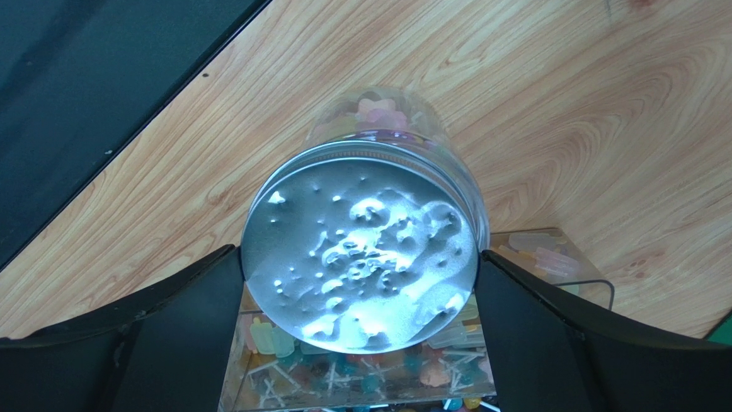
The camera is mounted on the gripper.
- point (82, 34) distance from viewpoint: 209 millimetres.
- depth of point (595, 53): 217 millimetres.
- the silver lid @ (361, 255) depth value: 133 millimetres.
